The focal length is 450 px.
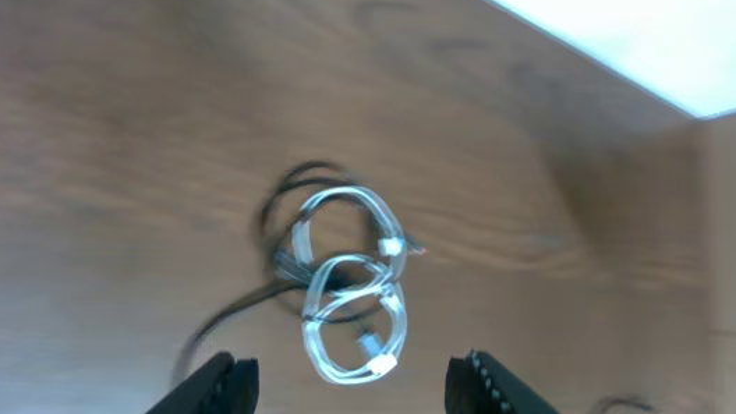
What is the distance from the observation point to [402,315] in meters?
0.46

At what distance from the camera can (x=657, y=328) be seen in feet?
2.39

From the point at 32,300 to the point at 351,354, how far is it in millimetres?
257

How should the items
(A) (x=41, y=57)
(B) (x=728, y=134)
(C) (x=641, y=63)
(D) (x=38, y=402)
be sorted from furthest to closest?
1. (B) (x=728, y=134)
2. (C) (x=641, y=63)
3. (A) (x=41, y=57)
4. (D) (x=38, y=402)

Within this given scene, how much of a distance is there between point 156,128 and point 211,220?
8.4 centimetres

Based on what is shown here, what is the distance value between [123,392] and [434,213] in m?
0.33

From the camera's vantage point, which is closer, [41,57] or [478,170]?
[41,57]

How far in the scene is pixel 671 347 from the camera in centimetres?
74.4

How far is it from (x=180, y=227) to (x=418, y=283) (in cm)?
24.4

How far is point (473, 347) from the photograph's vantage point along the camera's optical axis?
504 mm

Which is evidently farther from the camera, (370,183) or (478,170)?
(478,170)

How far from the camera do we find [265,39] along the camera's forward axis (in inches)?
16.42

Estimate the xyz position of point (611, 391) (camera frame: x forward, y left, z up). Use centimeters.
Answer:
(63.8, -34.4, -26.0)

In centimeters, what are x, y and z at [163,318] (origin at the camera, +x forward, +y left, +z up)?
(33.7, 15.5, -8.5)

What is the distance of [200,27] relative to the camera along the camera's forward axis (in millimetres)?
385

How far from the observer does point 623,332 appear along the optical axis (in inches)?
26.51

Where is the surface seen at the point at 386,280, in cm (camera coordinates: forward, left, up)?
(45.3, -1.8, -7.4)

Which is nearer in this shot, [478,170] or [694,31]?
[478,170]

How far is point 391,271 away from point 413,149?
0.14 m

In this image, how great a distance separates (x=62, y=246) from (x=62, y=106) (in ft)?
0.33

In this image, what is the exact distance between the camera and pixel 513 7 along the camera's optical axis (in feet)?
2.02

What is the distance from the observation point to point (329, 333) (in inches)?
16.19

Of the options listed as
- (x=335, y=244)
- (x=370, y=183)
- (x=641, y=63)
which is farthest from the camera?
(x=641, y=63)
